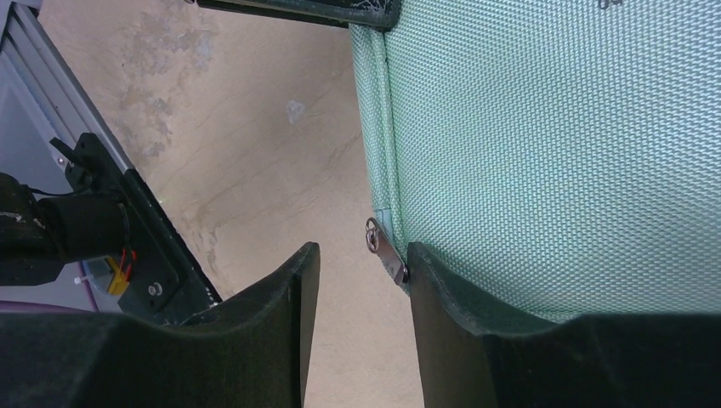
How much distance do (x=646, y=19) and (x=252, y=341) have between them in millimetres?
133

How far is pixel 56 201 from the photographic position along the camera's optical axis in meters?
0.326

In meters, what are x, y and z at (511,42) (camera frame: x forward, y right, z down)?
(0.123, 0.048, -0.056)

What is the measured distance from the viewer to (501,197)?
0.421 ft

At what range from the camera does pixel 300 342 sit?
102 mm

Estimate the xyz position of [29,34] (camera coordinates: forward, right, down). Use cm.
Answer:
(42.3, -39.1, -20.3)

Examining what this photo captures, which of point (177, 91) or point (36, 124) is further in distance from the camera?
point (36, 124)

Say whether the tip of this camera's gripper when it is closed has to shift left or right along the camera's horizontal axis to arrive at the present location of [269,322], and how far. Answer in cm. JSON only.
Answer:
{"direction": "left", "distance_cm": 1.8}

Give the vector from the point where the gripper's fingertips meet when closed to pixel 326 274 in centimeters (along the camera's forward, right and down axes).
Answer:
(13.5, -3.0, 3.5)

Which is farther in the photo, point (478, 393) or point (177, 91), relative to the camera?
point (177, 91)

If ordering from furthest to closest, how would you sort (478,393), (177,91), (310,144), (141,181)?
1. (141,181)
2. (177,91)
3. (310,144)
4. (478,393)

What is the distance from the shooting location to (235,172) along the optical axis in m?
0.313

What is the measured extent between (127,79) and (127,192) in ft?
0.367

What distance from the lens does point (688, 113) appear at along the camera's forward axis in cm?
10.2

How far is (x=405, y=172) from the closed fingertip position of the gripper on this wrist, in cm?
3.5

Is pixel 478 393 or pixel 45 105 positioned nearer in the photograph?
pixel 478 393

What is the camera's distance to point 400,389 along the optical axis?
0.269 metres

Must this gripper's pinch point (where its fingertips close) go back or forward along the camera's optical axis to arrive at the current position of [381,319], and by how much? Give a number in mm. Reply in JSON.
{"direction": "forward", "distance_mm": 118}

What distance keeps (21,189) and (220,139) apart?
0.546ft

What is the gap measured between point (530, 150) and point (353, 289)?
0.183 meters

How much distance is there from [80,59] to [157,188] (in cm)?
17.6

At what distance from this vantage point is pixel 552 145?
0.119 m

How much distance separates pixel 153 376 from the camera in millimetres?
40

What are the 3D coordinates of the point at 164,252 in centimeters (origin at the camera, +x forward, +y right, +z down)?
(35.2, -19.5, 4.0)

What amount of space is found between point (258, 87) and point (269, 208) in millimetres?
96

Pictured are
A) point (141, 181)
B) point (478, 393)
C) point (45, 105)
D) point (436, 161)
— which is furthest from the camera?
point (45, 105)

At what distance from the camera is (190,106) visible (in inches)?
12.83
